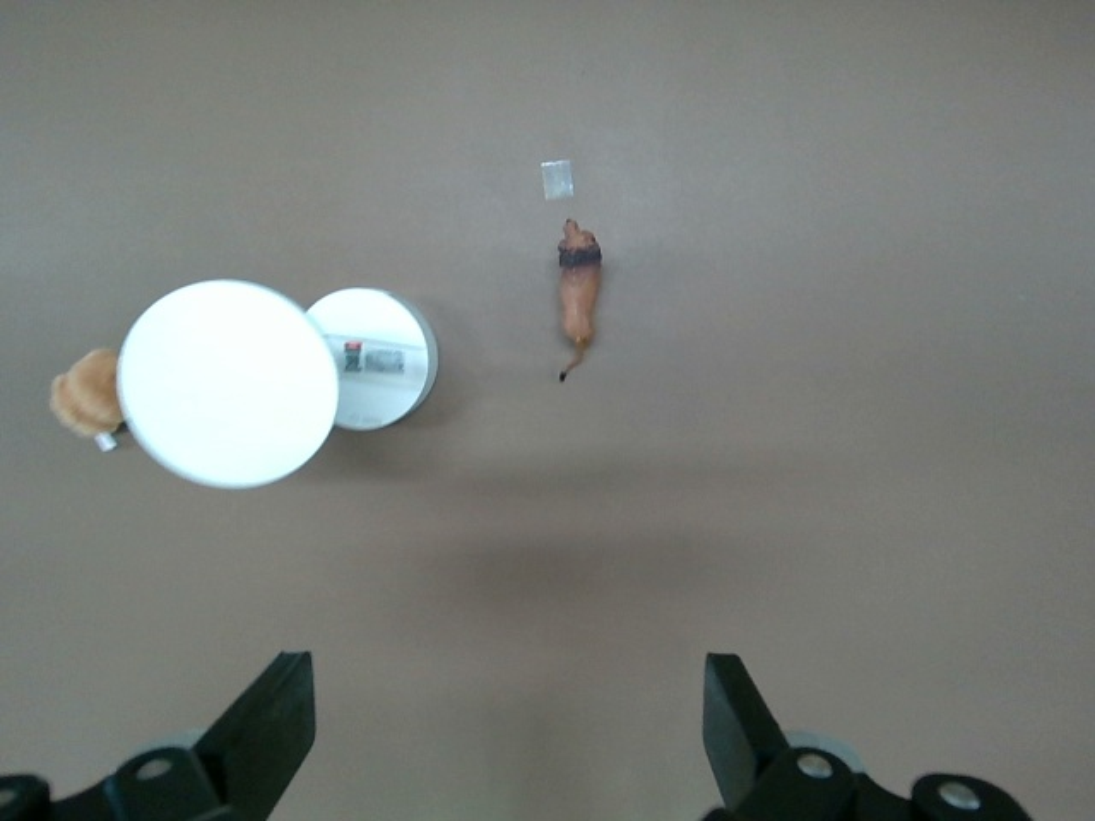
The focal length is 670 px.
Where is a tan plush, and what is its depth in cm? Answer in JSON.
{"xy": [86, 406], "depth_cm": 56.5}
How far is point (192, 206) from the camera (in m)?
0.571
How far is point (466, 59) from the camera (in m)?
0.540
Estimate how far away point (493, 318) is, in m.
0.575
